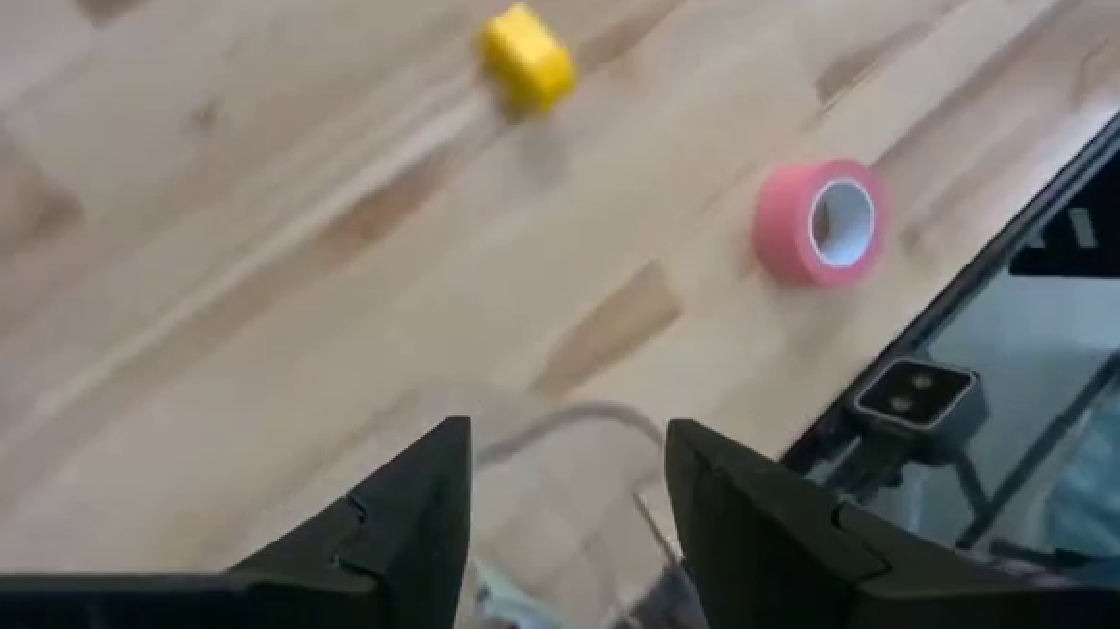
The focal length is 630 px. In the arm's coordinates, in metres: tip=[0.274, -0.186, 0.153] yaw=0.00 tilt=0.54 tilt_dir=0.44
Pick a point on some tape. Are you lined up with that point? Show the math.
Tape: pixel (822, 208)
Where the gripper would land: (355, 346)
Gap right in the picture ≈ 0.235 m
Gap up in the picture ≈ 0.059 m
Picture right, in the arm's axes = (cos(yaw), sin(yaw)) = (cos(0.00), sin(0.00)) = (1.000, 0.000)
Picture up, in the arm's axes = (-sin(yaw), cos(yaw)) = (0.000, 1.000)
Move = gap right × picture right + gap up × picture up = 0.235 × (1.000, 0.000) + 0.059 × (0.000, 1.000) = (0.235, 0.059) m
Target = tip + move = (0.274, -0.186) + (0.235, 0.059) = (0.509, -0.127) m
Length of the move = √(0.235² + 0.059²) = 0.242 m
Lined up (within 0.02 m)? 0.242 ≥ 0.02, so no
